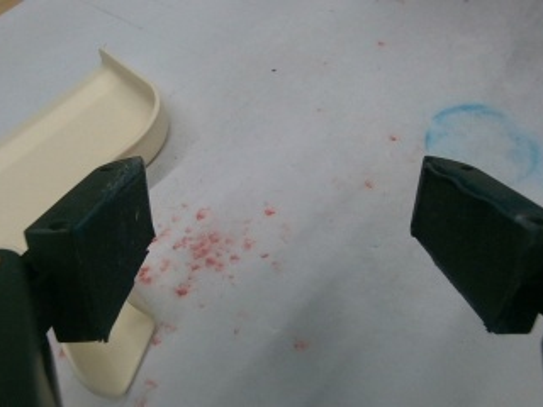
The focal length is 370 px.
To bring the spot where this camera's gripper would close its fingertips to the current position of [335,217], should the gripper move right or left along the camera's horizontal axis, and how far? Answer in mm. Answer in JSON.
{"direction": "right", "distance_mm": 25}

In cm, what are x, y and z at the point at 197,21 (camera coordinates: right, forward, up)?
(-5.3, 26.1, 13.0)

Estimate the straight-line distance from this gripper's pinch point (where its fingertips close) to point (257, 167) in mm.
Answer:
75

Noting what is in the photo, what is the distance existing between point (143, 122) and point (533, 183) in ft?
0.637

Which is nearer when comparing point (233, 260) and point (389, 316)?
point (389, 316)

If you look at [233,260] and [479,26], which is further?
[479,26]

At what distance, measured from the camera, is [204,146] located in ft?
0.637

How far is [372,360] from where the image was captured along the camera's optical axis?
12.8 centimetres

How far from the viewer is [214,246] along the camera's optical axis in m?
0.161

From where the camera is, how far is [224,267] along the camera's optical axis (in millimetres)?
156

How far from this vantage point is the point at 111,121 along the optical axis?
21.7cm

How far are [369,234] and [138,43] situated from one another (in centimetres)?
21.4

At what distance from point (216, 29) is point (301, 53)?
0.226ft

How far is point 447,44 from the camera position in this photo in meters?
0.203

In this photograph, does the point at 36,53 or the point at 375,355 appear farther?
the point at 36,53

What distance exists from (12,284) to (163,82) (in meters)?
0.189

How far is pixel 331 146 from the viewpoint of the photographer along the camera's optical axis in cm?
18.0

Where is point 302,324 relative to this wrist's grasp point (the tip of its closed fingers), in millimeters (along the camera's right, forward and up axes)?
(9, 30, -50)

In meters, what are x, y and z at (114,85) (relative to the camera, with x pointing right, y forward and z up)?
(-0.100, 0.230, 0.075)

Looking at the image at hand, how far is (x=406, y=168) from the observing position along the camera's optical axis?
16.6cm

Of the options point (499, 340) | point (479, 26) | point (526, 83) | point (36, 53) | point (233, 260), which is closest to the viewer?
point (499, 340)

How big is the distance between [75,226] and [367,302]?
10.5 cm

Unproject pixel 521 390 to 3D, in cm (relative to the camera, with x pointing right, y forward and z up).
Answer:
(7.9, 11.7, -5.9)

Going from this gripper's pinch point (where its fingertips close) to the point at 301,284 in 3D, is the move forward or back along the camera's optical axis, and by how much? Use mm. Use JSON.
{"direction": "forward", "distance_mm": 39}

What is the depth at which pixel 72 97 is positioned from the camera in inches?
9.14

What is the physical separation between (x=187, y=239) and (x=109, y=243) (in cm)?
8.4

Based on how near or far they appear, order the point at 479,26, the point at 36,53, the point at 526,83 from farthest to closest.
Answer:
the point at 36,53 → the point at 479,26 → the point at 526,83
